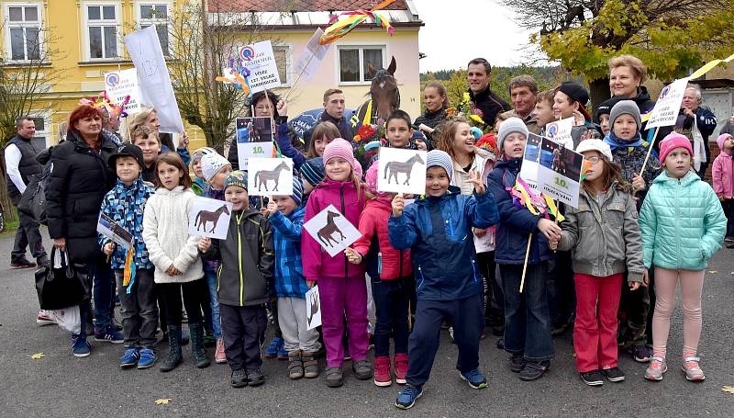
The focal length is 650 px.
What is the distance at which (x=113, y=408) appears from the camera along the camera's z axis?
4652 millimetres

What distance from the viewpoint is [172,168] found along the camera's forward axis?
5.42 meters

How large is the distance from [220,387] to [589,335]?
110 inches

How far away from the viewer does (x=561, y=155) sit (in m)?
4.48

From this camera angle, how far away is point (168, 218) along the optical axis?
17.4 feet

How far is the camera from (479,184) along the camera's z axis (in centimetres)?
431

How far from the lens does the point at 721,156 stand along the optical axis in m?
9.83

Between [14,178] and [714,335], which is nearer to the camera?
[714,335]

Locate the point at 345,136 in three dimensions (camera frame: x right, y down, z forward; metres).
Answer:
(-0.24, -0.79, 7.11)

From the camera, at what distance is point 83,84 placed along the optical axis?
2339 centimetres

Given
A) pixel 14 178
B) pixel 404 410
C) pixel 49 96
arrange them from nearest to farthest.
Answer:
pixel 404 410
pixel 14 178
pixel 49 96

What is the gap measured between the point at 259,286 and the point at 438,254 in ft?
4.78

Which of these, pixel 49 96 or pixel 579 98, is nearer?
pixel 579 98

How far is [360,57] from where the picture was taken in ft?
80.0

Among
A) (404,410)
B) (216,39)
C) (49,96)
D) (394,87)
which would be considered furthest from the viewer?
(49,96)

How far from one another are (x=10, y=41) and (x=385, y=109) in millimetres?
22187

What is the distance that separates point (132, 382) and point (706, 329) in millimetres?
4928

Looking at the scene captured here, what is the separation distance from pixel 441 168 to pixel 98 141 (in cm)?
337

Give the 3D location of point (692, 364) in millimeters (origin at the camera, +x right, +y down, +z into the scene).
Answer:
(2350, 1120, 4691)

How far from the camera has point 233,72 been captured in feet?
21.2

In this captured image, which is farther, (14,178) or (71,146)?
(14,178)

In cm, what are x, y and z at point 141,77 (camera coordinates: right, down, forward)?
(-246, -143, 708)

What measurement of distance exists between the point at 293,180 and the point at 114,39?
21.2 meters
